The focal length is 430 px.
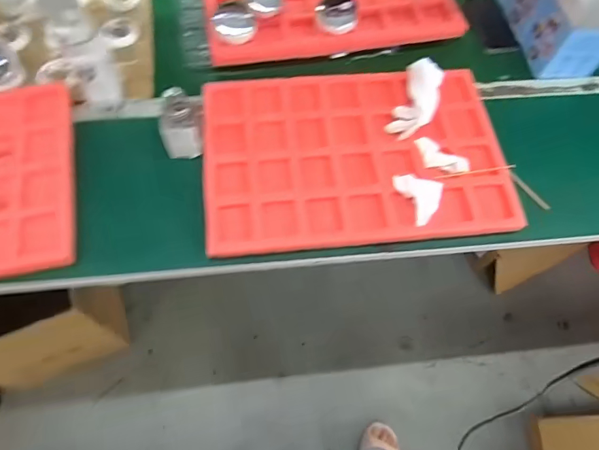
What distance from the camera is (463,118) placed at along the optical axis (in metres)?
0.770

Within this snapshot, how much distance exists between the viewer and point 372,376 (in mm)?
1317

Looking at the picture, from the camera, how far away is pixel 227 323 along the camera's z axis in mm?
1303

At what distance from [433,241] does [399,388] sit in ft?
2.618

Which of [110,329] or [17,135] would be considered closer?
[17,135]

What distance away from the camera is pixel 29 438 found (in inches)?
45.47

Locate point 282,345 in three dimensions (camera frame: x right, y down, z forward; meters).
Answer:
(-0.050, 0.363, 1.300)

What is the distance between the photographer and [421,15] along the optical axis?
2.814 feet

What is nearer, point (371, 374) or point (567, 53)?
point (567, 53)

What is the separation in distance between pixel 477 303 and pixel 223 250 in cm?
106.1

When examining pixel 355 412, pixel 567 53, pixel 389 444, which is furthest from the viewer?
pixel 355 412

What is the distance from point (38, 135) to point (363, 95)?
55.8cm

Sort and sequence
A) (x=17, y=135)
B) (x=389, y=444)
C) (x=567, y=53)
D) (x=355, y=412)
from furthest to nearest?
(x=355, y=412), (x=389, y=444), (x=567, y=53), (x=17, y=135)

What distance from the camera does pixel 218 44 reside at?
80.1cm

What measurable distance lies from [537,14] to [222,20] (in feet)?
2.009

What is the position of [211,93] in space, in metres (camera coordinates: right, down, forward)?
(-0.156, -0.233, 0.761)

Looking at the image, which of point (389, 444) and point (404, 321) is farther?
point (404, 321)

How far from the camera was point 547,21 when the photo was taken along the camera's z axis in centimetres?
82.5

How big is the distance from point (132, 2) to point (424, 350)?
1.212 metres

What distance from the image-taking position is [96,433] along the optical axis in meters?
1.195

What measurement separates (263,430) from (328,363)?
0.270 meters

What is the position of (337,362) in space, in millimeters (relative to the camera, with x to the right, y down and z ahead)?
(115, 420, 1317)

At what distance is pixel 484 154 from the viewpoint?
0.728 meters
